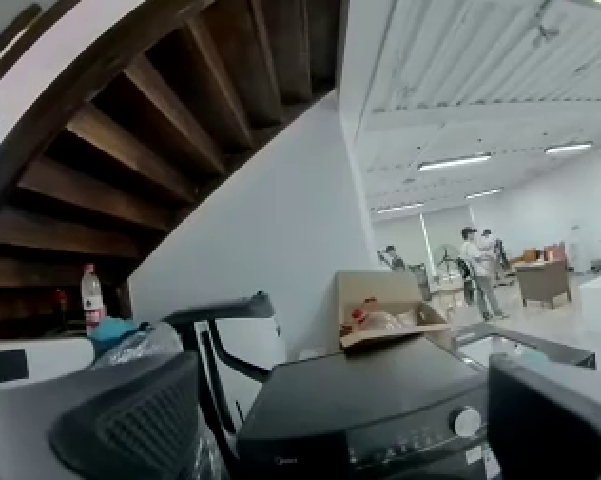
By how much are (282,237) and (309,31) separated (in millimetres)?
1329

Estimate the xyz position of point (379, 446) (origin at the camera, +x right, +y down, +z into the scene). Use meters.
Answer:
(0.149, 0.424, 0.507)

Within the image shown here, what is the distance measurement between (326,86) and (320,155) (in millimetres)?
543

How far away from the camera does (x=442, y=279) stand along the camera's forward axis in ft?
15.154

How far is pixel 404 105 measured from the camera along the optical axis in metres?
2.566

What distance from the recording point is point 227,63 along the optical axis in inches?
50.18

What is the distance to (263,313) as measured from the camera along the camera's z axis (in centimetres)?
153.7

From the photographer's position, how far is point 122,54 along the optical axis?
2.520 ft

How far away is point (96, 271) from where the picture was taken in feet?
5.689

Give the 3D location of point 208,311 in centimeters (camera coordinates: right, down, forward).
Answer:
(-47.7, 36.7, 146.1)

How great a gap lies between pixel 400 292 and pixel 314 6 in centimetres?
179.1

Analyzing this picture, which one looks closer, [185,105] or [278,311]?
[185,105]

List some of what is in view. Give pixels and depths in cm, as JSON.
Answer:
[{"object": "machine", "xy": [369, 440], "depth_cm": 51.1}]

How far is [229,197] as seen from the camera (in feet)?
6.594

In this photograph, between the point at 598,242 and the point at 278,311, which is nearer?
the point at 278,311

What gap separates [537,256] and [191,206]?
553.6 centimetres

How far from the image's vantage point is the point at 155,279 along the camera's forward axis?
199.2cm

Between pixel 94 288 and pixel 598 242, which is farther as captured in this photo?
pixel 598 242
